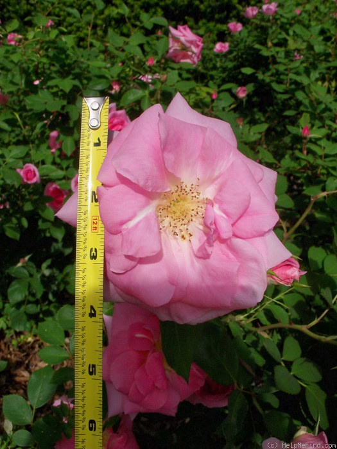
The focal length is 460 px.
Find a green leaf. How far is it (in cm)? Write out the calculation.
Position in the image: (180, 346)
Edge pixels: (179, 324), (187, 381)
Apparent size = √((187 − 179)² + (381 − 324)²) = 58 px
Physical size ≈ 2.5 cm
Distance from the camera = focal length × physical size / apparent size = 460 × 2.5 / 58 = 19.8 cm
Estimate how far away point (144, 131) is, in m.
0.192
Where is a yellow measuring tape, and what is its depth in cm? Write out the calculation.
Position in the image: (90, 274)
Edge pixels: (87, 448), (92, 97)
Apparent size = √((92 − 87)² + (448 − 97)²) = 351 px
Physical size ≈ 16.6 cm
Distance from the camera = focal length × physical size / apparent size = 460 × 16.6 / 351 = 21.8 cm
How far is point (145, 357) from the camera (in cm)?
22.8
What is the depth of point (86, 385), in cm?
22.0
